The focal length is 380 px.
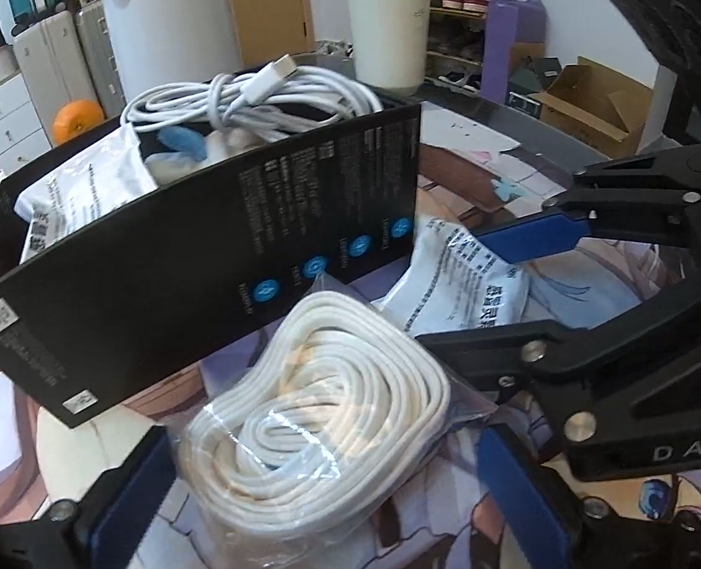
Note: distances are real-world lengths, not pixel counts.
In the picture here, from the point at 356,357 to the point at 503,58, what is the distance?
1.461 meters

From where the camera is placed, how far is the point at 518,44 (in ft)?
3.604

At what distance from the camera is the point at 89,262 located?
0.300ft

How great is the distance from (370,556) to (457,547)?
0.088 ft

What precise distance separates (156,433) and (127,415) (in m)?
0.044

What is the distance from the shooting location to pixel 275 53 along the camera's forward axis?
2.247 m

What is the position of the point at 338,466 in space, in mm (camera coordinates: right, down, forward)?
(-3, 48, 92)

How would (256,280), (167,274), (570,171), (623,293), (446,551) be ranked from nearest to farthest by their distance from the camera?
(446,551) → (167,274) → (256,280) → (623,293) → (570,171)

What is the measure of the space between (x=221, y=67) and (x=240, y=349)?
34.1 cm

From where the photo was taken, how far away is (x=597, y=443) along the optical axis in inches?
2.41

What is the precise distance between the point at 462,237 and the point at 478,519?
0.113 metres

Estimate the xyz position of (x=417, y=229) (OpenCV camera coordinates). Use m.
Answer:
(0.029, -0.024, 0.163)

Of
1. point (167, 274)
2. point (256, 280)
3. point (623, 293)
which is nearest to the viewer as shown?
point (167, 274)

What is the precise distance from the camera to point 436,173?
0.235 metres

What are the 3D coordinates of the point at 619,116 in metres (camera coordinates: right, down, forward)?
(0.895, -0.579, 0.945)

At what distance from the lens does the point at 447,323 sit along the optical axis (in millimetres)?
142

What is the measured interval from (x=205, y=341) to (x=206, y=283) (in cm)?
2.8

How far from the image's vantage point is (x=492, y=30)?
1.109 metres

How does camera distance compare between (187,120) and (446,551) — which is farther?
(187,120)

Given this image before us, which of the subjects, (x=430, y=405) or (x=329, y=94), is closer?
(x=430, y=405)

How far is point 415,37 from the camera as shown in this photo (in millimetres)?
309

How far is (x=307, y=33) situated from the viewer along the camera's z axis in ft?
7.418

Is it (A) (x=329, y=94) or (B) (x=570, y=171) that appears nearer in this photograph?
(A) (x=329, y=94)
